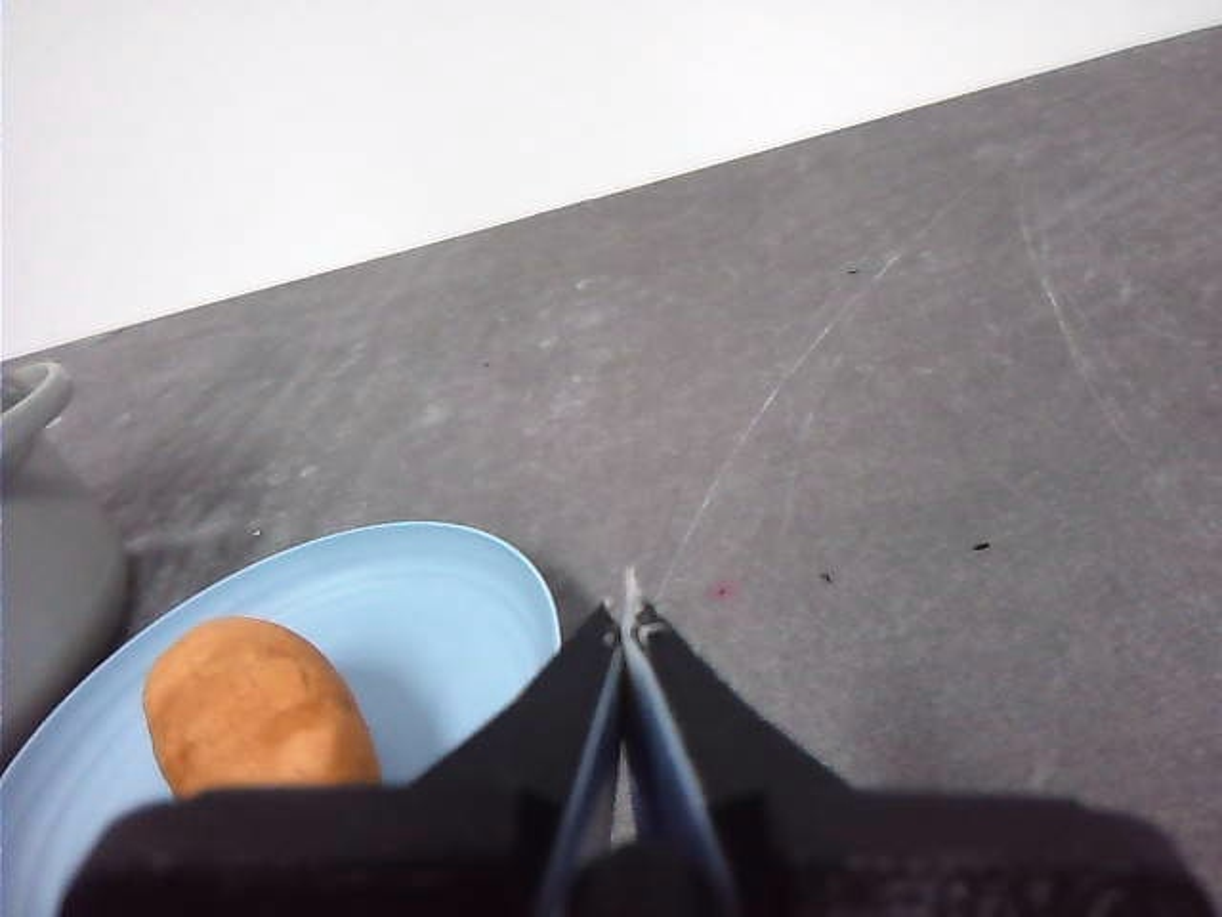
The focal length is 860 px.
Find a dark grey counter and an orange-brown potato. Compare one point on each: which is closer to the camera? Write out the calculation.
Dark grey counter: at (898, 363), depth ≈ 39.8 cm
Orange-brown potato: at (258, 709), depth ≈ 24.2 cm
Depths: 24.2 < 39.8
Closer: orange-brown potato
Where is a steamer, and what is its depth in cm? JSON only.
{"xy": [48, 553], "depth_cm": 33.3}
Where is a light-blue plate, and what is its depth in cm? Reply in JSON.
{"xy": [421, 604], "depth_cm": 34.3}
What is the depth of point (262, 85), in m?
0.722
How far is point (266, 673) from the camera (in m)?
0.252
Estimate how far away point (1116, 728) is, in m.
0.226
